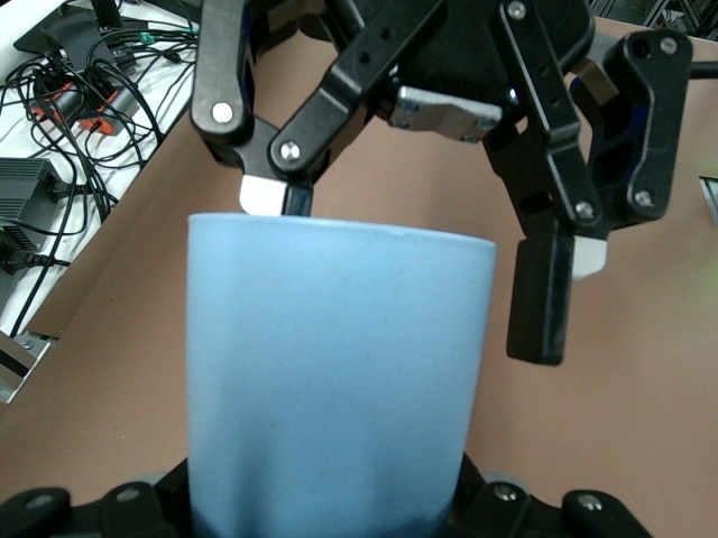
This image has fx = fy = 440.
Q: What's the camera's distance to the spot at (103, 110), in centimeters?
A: I'd say 71.5 centimeters.
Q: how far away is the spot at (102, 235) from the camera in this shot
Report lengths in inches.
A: Its depth is about 23.1 inches.
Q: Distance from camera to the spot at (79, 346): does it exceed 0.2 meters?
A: Yes.
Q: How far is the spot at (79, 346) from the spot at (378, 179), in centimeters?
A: It's about 47.3 centimeters.
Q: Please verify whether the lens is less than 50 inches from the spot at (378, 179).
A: Yes.
